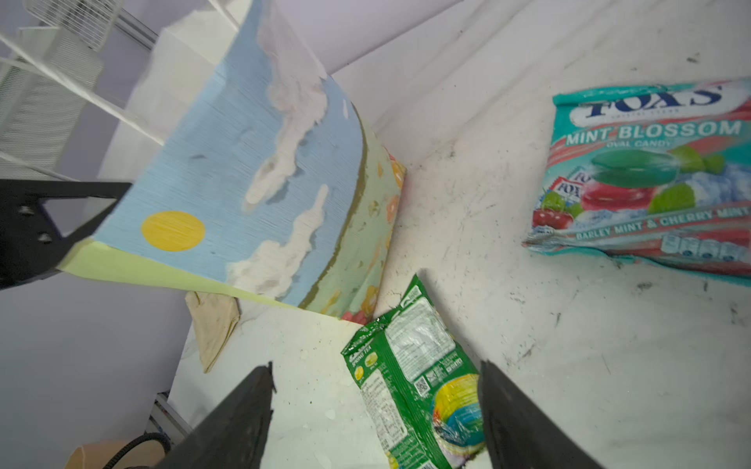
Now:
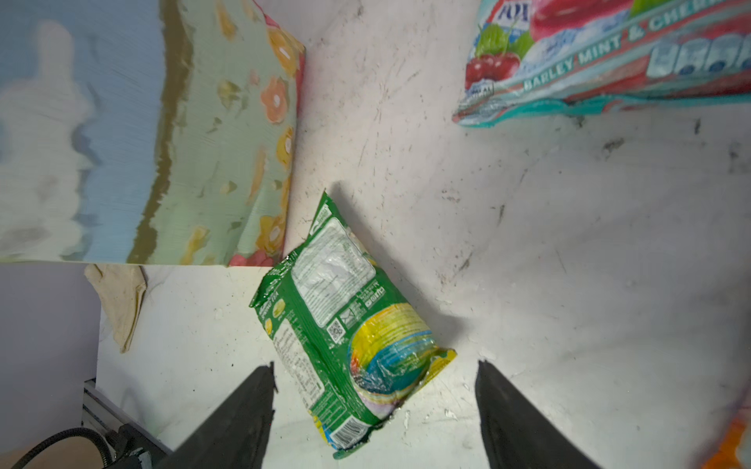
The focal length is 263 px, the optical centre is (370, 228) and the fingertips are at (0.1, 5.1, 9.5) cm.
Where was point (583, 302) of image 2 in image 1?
[625, 401]
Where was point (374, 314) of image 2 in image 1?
[453, 379]
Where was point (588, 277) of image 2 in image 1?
[628, 381]
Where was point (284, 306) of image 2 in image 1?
[377, 359]
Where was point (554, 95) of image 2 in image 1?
[597, 247]
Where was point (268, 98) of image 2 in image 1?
[389, 207]
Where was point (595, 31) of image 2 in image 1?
[625, 216]
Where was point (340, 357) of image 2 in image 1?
[424, 408]
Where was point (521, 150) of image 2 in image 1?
[574, 276]
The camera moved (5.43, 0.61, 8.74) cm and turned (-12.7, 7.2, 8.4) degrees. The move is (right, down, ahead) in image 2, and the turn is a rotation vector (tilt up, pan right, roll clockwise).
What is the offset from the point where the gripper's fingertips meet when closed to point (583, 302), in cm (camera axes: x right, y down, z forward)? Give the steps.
Match in image 1: (625, 401)
Lens distortion: small
Corrected for the turn = (625, 401) rotated by (12.7, -7.2, -8.4) degrees = (563, 287)
Disparity in x = 563 - 583 = -20 px
Pixels from centre = 563 - 370 = 193 px
Depth = (focal length · move right - pixels from centre · move ahead) / disparity = (263 · 5.43 - 193 · 8.74) / (-20) = (1428.09 - 1686.82) / (-20) = -258.73 / (-20) = 12.9 cm
Right of the camera ≈ 10.5 cm
Down from the camera ≈ 3.4 cm
Offset = (right, down, depth) - fingertips = (10.5, 3.4, 12.9) - (0.1, 5.1, 9.5) = (10.4, -1.7, 3.4) cm
Between the fingers? no
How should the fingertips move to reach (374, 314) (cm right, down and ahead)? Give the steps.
Match in image 1: (453, 379)
Lens distortion: small
Corrected for the turn = (453, 379) rotated by (12.7, -7.2, -8.4) degrees = (427, 296)
Disparity in x = 427 - 374 = 53 px
Pixels from centre = 427 - 370 = 57 px
Depth = (focal length · move right - pixels from centre · move ahead) / disparity = (263 · 5.43 - 57 · 8.74) / 53 = (1428.09 - 498.18) / 53 = 929.91 / 53 = 17.5 cm
Right of the camera ≈ 0.3 cm
Down from the camera ≈ 5.4 cm
Offset = (right, down, depth) - fingertips = (0.3, 5.4, 17.5) - (0.1, 5.1, 9.5) = (0.2, 0.3, 8.0) cm
Between the fingers? no
